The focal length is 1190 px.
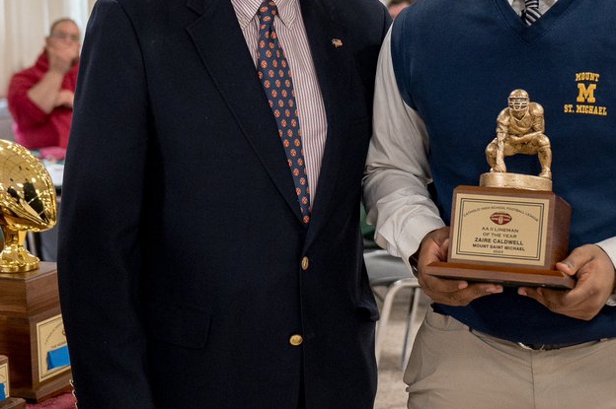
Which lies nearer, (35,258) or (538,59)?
(538,59)

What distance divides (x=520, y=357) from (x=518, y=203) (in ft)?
0.87

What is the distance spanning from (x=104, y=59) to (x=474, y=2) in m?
0.57

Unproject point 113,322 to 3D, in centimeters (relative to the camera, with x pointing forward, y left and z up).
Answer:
(181, 29, -18)

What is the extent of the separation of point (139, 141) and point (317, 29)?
359 mm

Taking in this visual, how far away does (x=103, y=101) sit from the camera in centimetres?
177

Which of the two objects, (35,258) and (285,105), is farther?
(35,258)

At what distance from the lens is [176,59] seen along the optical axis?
181 cm

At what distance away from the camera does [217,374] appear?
1.86 metres

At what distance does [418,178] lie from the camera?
191cm

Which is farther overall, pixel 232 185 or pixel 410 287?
pixel 410 287

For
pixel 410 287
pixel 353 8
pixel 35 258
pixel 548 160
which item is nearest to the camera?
pixel 548 160

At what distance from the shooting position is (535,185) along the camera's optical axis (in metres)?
1.66

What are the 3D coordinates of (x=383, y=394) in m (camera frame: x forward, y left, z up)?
(4.62, -0.29, -0.73)

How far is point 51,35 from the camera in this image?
6.67 m

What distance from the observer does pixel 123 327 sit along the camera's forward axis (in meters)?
1.81

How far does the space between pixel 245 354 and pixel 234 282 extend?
4.7 inches

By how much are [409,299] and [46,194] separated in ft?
12.1

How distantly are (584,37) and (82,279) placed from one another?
2.69 ft

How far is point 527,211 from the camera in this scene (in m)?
1.62

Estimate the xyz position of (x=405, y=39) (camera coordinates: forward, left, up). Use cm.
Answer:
(185, -15, 26)

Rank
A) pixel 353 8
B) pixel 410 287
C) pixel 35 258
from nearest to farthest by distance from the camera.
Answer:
pixel 353 8, pixel 35 258, pixel 410 287

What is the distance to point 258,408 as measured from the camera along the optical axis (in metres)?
1.87
